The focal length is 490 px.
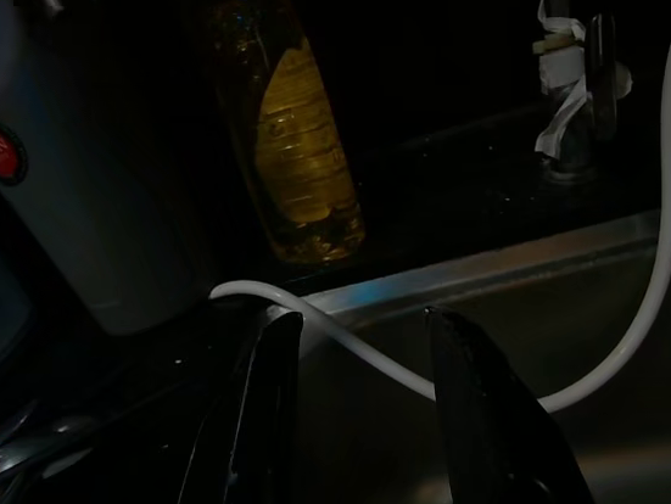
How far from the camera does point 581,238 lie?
1.113 feet

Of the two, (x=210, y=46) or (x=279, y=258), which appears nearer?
(x=210, y=46)

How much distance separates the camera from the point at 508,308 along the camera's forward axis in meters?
0.349

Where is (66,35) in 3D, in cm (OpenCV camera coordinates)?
(-16.2, -13.0, 29.1)

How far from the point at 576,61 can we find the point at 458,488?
1.037 ft

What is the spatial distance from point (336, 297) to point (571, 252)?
0.166 metres

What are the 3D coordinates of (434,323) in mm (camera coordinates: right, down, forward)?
(21, 15, 104)

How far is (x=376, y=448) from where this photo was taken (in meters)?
0.365

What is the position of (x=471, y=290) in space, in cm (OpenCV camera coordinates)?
(9.6, 2.7, 34.8)

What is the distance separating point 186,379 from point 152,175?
0.468 feet

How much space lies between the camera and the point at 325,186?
0.373 meters

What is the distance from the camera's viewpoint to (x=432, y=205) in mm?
403

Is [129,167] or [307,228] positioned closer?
[129,167]

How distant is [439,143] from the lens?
0.408 m

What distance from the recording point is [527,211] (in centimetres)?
35.7

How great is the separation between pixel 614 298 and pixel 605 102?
0.432 feet

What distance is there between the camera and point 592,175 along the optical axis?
1.175ft

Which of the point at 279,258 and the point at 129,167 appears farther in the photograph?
the point at 279,258

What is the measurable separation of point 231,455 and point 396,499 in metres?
0.368

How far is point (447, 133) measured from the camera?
1.330 ft

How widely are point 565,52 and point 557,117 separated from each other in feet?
0.146
